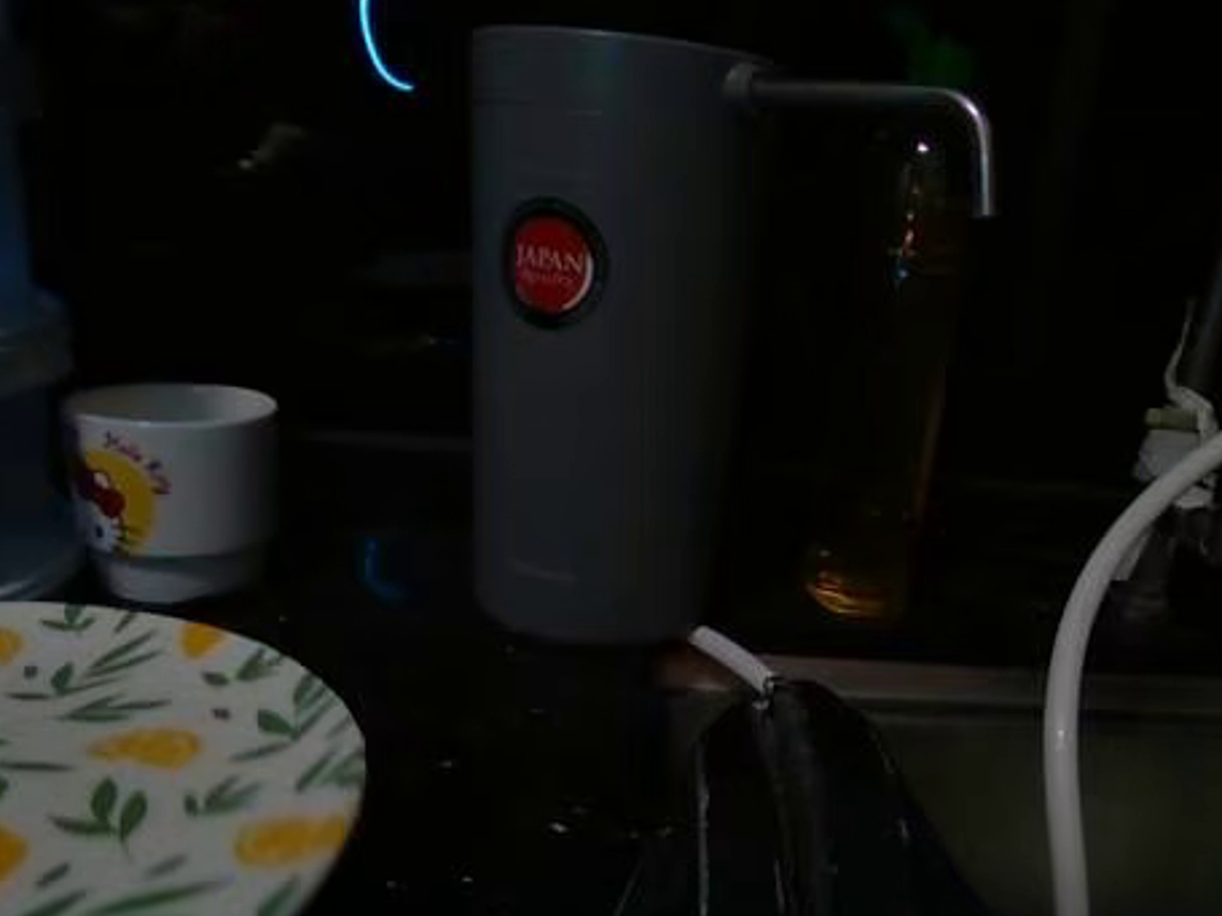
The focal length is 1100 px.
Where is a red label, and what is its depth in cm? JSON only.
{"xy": [554, 256], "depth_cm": 41.0}
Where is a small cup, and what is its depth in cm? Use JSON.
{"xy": [170, 458], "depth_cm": 43.8}
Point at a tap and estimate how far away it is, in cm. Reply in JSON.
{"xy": [1209, 527], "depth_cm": 51.3}
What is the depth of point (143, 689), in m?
0.240
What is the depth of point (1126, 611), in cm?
57.2
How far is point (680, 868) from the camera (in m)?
0.076
